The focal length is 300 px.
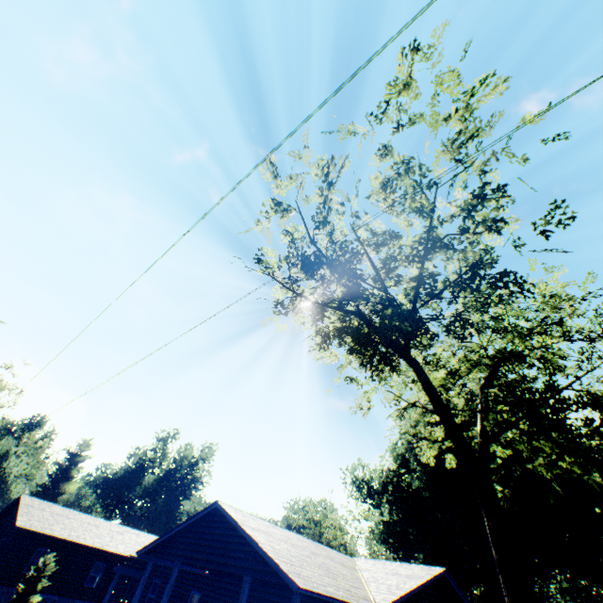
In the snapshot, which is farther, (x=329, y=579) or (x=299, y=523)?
(x=299, y=523)

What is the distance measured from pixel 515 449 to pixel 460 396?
2019cm

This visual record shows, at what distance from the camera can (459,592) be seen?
51.2 ft

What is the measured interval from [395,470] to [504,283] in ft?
99.3

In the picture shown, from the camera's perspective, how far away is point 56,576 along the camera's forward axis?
25.0 metres

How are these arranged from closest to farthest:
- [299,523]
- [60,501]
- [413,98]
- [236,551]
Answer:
1. [413,98]
2. [236,551]
3. [299,523]
4. [60,501]

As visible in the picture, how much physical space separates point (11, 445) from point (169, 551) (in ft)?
313

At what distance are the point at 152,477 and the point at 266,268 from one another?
79.2m

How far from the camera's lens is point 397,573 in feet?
48.9

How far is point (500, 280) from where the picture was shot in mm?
7828

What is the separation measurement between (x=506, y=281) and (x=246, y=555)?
13.2 metres

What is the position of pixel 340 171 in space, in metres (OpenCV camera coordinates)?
(1.53, -5.11, 11.80)

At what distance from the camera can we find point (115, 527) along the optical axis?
32.1 meters

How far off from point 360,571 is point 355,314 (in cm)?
1359

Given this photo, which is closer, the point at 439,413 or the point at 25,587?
the point at 439,413

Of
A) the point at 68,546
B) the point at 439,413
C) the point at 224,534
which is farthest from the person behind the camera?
the point at 68,546

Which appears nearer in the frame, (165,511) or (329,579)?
(329,579)

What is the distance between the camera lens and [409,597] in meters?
13.3

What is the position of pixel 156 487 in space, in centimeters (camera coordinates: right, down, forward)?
(-3211, 4131, 6694)

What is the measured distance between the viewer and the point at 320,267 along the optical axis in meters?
13.9

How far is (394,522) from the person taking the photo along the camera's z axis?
36.7 m

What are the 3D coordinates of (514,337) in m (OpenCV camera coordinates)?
(6.84, 1.16, 9.66)

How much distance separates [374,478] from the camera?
30.7m
